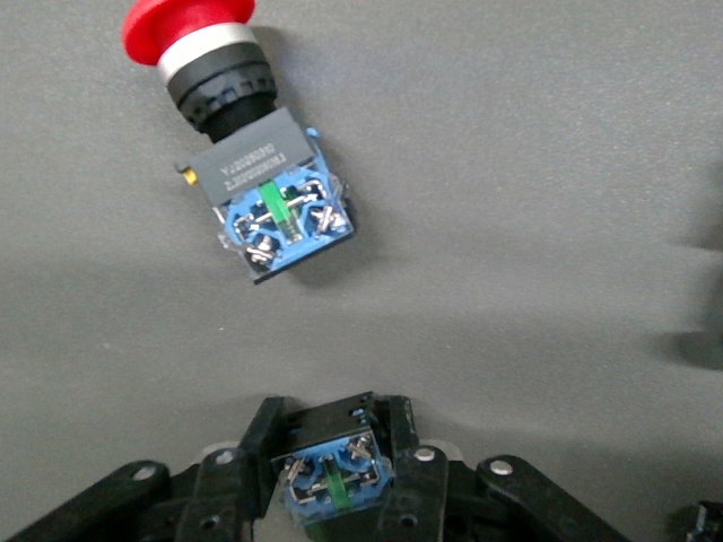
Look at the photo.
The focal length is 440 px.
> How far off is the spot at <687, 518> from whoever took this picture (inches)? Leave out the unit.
6.2
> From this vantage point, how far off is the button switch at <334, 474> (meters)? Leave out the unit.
0.136
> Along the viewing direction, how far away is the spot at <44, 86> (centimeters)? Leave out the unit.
14.8
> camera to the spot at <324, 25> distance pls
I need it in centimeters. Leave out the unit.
13.9
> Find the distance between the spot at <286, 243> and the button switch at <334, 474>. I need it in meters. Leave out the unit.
0.074
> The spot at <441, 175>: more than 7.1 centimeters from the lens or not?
Yes.
